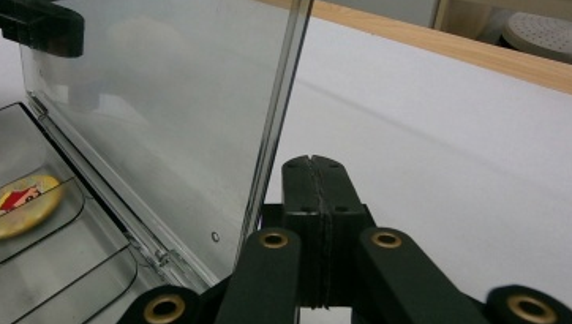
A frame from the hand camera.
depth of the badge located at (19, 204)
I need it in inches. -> approx. 7.1 in
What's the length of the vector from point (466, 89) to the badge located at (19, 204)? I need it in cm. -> approx. 30.0 cm
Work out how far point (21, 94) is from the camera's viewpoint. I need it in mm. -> approx. 286 mm
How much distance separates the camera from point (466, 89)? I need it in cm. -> approx. 25.9 cm
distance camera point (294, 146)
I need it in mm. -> approx. 219 mm
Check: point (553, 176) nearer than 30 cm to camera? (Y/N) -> Y
